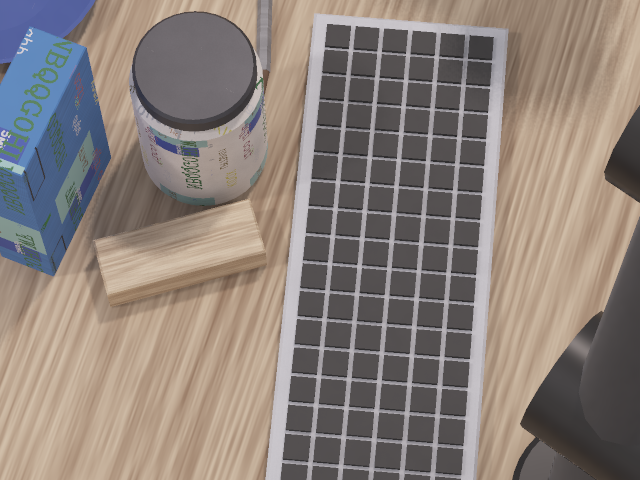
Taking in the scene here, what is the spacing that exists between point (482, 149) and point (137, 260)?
236 mm

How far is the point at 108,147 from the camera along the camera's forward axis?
157.0 centimetres

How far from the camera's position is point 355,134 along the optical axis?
1.574 m

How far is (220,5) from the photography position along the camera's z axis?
162.8cm

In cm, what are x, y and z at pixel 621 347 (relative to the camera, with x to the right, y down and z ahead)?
(14.8, 5.3, 118.5)

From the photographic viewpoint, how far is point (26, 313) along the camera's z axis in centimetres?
154.8

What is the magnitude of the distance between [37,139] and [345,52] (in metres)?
0.268

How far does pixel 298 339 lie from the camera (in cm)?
152.2

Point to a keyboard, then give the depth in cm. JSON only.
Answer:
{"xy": [390, 253], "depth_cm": 154.6}

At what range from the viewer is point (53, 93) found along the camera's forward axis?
4.664ft

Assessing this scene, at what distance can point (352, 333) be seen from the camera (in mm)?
1527

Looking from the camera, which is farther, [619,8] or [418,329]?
[619,8]

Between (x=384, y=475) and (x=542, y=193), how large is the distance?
0.223m

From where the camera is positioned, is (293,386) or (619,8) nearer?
(293,386)

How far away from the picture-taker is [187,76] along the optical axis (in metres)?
1.465

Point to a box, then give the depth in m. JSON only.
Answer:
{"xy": [47, 149], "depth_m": 1.433}

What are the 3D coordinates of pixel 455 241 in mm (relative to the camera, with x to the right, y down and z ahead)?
(87, 1, 1546)

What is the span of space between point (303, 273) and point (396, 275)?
59 millimetres
